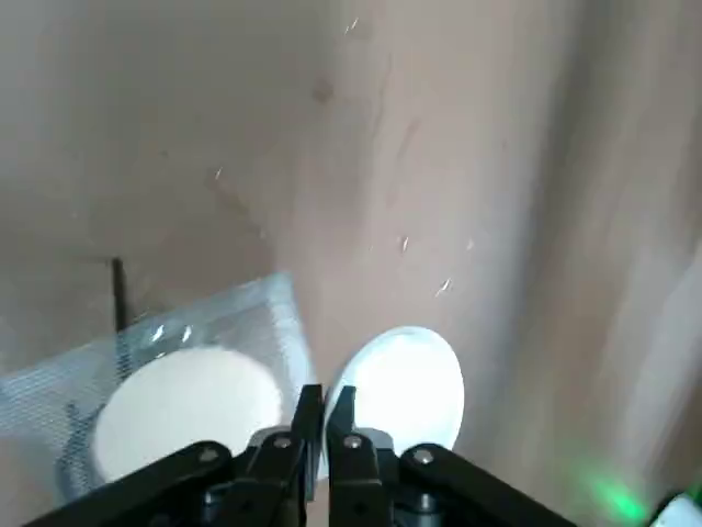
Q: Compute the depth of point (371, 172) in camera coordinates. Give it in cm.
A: 35.1 cm
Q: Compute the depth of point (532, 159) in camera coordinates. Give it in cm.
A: 43.2 cm
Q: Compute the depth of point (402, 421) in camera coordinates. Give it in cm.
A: 16.7 cm
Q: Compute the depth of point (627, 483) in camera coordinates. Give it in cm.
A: 78.8 cm
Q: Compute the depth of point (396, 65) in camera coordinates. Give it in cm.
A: 33.4 cm
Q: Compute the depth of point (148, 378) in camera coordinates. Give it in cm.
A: 18.2 cm
